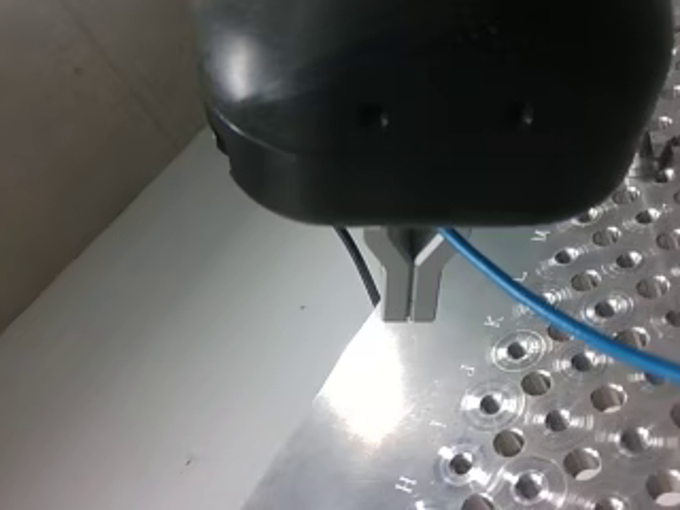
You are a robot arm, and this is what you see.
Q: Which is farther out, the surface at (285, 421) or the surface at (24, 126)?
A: The surface at (24, 126)
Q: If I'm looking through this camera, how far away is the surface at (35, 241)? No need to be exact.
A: Approximately 2.2 m
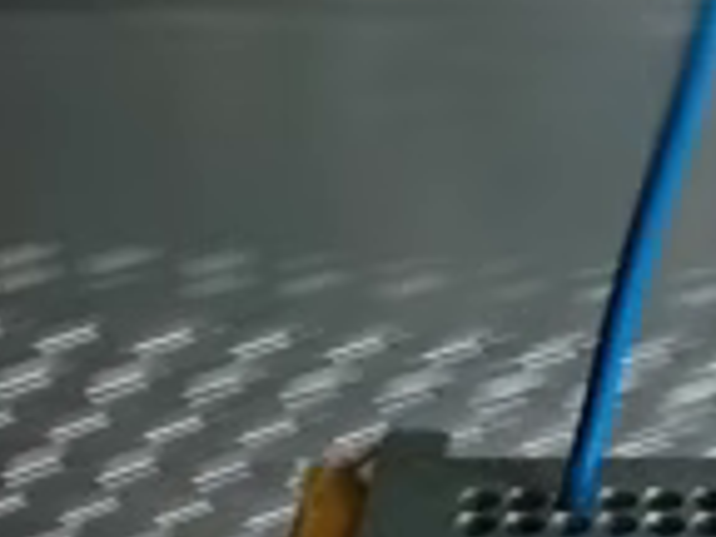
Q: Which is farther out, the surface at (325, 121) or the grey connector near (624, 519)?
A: The surface at (325, 121)
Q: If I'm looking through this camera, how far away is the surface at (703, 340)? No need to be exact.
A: Approximately 0.3 m
